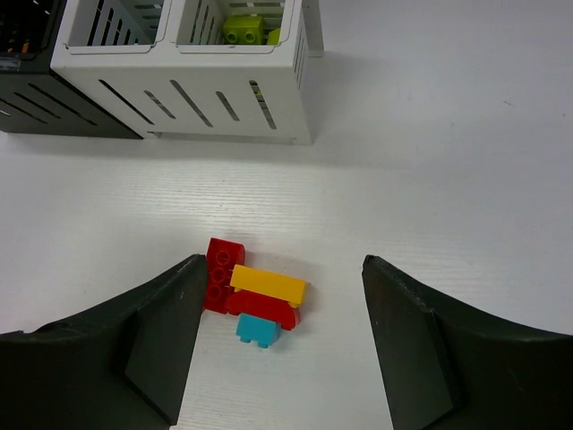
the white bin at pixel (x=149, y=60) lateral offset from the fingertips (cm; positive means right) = -10
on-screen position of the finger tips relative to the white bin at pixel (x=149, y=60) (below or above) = below
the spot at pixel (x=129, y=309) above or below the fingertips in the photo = below
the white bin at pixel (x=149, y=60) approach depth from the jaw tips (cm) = 16
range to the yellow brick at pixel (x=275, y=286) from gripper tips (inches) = 6
